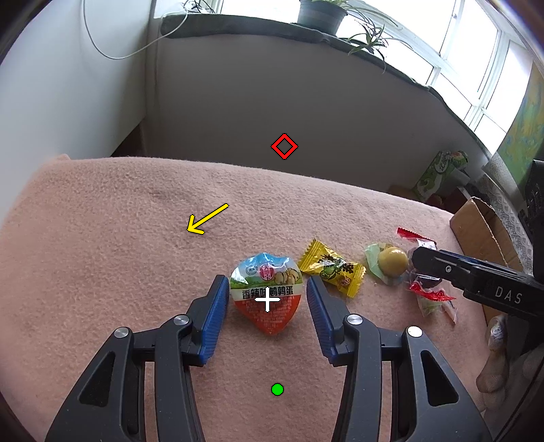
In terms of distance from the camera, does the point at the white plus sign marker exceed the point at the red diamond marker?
nope
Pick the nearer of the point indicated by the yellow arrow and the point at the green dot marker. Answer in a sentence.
Depth-wise, of the point indicated by the yellow arrow and the point at the green dot marker, the nearer is the point at the green dot marker.
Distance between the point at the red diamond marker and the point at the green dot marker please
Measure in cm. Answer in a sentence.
The distance of the point at the red diamond marker from the point at the green dot marker is about 64.6 centimetres.
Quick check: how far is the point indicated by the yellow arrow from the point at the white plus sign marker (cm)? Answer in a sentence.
Taking depth into account, the point indicated by the yellow arrow and the point at the white plus sign marker are 7.6 centimetres apart.
